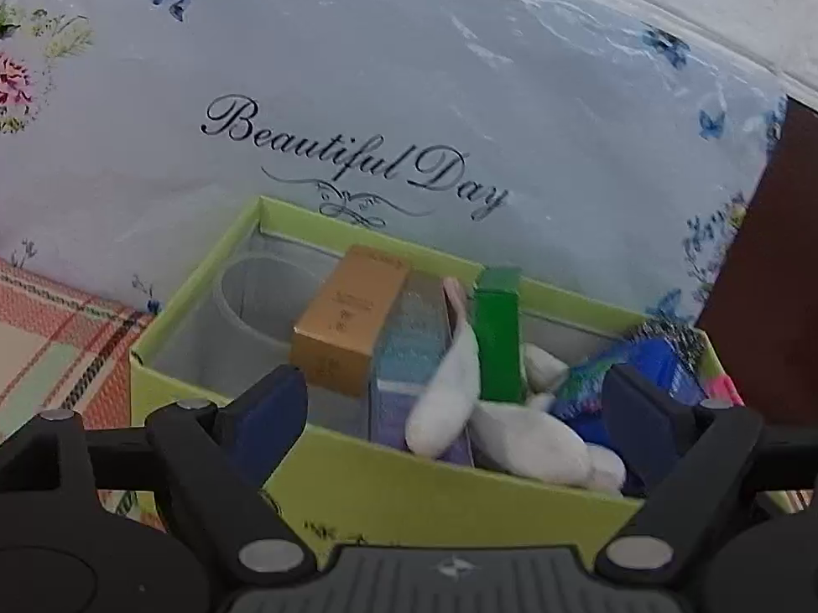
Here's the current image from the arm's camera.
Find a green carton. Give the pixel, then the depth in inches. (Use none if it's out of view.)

(498, 335), 10 inches

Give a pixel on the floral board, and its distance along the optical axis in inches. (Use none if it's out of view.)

(379, 75), 13 inches

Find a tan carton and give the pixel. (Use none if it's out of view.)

(350, 326)

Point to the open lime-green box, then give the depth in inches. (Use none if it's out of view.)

(379, 485), 8 inches

